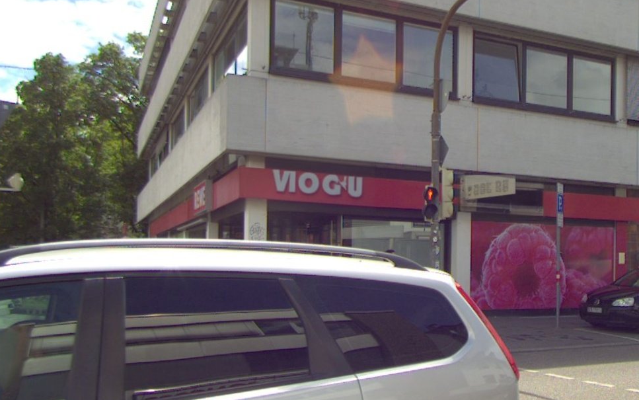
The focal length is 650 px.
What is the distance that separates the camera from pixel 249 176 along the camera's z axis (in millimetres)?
14085

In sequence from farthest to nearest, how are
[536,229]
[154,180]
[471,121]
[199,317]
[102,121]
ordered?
[102,121] > [154,180] > [536,229] > [471,121] > [199,317]

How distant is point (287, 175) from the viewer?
14.3 meters

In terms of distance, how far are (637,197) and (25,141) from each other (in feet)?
117

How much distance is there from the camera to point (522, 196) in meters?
16.4

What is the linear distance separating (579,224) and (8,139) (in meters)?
34.3

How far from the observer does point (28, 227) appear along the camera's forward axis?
42.4 metres

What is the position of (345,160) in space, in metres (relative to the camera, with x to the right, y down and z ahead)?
(0.63, -0.86, 15.25)

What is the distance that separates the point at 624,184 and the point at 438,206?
30.4 feet

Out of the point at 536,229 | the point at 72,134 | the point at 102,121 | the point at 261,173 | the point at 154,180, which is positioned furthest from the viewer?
the point at 102,121

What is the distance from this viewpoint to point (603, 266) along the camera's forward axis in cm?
1770

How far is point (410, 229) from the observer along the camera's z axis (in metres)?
18.2

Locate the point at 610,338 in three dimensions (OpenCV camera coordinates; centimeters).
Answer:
(557, 254, 1177)

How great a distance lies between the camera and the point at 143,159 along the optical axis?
44949mm

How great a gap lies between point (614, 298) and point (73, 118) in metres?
37.6

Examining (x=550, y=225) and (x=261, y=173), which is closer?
(x=261, y=173)

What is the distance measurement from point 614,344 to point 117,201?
5564cm

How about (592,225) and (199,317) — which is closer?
(199,317)

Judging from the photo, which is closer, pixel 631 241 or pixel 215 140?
pixel 215 140

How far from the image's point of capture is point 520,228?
16829 mm

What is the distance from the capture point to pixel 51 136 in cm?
4068

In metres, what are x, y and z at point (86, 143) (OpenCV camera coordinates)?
(-17.02, -3.88, 51.16)

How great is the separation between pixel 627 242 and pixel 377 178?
323 inches
